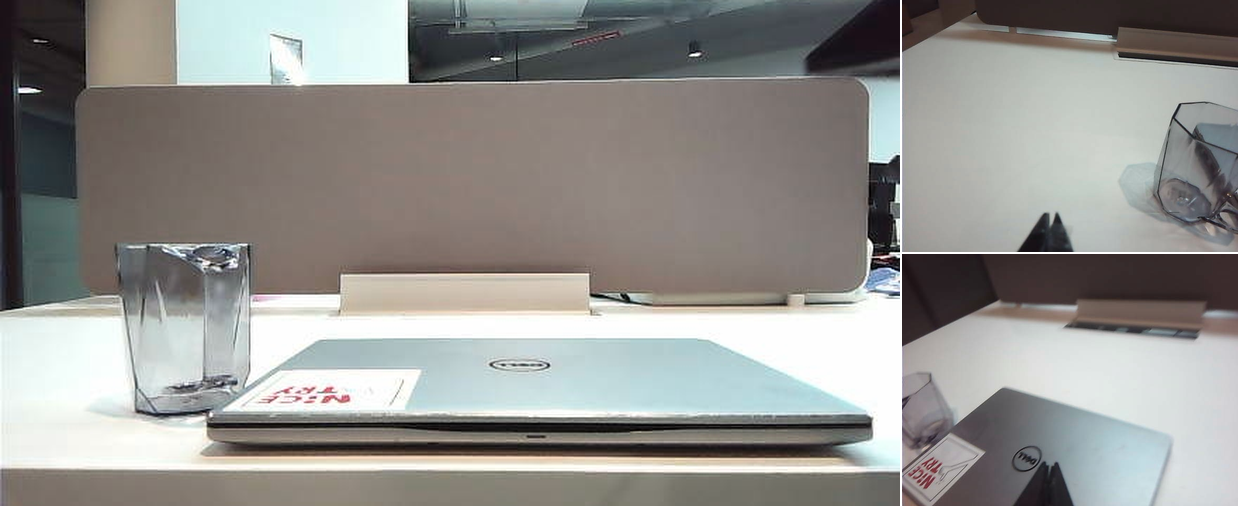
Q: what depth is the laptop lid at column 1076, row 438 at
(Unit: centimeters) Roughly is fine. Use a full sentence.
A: The laptop lid at column 1076, row 438 is at a depth of 34 cm.
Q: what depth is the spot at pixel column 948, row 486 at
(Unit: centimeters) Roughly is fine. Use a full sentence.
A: The spot at pixel column 948, row 486 is at a depth of 31 cm.
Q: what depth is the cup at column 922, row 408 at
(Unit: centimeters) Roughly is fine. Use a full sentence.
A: The cup at column 922, row 408 is at a depth of 37 cm.
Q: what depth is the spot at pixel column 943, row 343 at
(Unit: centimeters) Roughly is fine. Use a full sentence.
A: The spot at pixel column 943, row 343 is at a depth of 81 cm.
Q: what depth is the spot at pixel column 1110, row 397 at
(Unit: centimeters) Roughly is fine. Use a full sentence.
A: The spot at pixel column 1110, row 397 is at a depth of 43 cm.
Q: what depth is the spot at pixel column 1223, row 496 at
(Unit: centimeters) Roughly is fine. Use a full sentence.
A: The spot at pixel column 1223, row 496 is at a depth of 26 cm.
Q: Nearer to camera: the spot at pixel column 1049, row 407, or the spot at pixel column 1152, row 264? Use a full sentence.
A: Comparing the spot at pixel column 1049, row 407 and the spot at pixel column 1152, row 264, the smaller distance from the camera belongs to the spot at pixel column 1049, row 407.
